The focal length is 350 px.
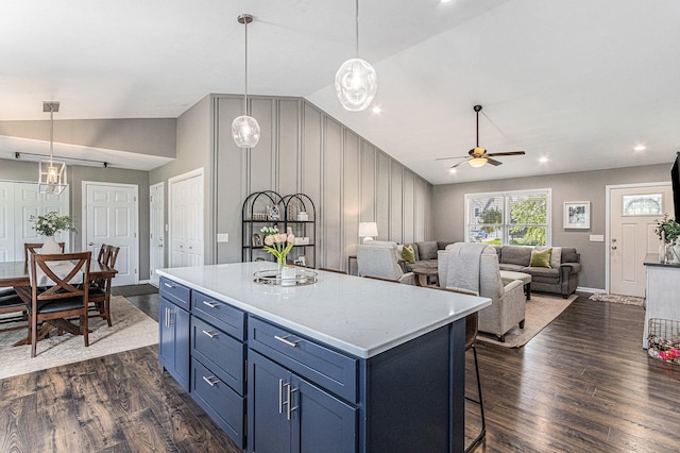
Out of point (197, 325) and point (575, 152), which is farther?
point (575, 152)

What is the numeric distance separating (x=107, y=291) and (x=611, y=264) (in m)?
8.03

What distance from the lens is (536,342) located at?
3725 mm

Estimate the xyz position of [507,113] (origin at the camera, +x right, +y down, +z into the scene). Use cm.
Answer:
(245, -166, 507)

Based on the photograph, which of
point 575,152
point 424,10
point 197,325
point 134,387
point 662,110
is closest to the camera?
point 197,325

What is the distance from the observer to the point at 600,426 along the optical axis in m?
2.17

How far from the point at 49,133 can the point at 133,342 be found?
3.19 m

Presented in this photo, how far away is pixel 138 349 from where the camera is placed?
3467 mm

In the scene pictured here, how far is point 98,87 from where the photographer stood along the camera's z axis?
384cm

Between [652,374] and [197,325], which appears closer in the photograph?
[197,325]

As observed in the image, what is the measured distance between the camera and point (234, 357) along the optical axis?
1.82m

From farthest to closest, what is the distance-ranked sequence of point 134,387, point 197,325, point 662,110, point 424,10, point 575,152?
point 575,152, point 662,110, point 424,10, point 134,387, point 197,325

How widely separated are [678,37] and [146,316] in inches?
263

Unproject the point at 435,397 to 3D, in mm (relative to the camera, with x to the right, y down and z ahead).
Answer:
(416, 746, 1514)

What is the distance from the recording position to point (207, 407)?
6.86ft

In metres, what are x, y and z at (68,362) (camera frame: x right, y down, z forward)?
(-2.47, 1.23, 3.15)

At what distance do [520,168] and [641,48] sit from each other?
11.4ft

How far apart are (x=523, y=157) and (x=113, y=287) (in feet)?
26.3

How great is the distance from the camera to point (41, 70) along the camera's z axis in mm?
3201

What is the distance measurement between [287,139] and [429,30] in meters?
2.64

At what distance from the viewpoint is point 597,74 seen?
13.2ft

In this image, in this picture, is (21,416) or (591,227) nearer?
(21,416)

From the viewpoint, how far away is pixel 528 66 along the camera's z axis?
4074mm
